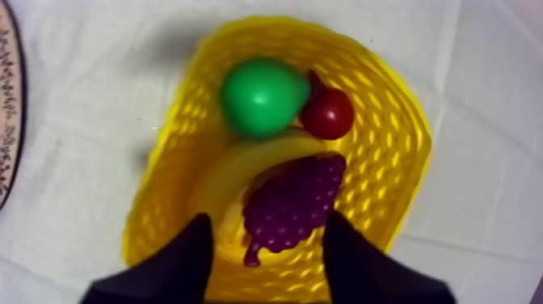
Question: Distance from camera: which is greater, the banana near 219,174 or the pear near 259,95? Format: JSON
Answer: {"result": "banana"}

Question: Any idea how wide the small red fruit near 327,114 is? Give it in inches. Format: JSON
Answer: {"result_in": 1.7}

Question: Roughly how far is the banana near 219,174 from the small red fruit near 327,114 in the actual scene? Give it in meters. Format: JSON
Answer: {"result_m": 0.101}

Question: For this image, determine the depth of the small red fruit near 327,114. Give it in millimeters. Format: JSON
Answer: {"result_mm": 254}

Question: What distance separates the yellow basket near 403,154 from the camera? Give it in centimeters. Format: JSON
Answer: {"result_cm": 23.6}

